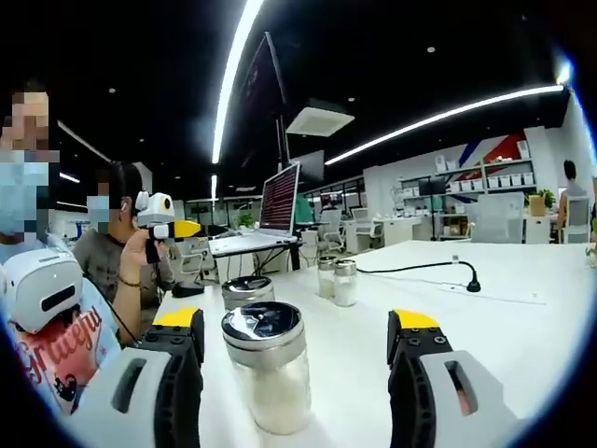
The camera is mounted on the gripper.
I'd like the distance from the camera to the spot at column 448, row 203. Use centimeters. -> 375.3 centimeters
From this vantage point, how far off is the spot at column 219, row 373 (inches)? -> 7.1 inches
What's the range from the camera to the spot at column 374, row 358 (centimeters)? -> 19.0 centimeters
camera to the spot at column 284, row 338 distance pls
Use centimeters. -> 9.5 centimeters
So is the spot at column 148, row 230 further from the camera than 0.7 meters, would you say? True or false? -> False
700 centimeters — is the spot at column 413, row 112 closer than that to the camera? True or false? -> True
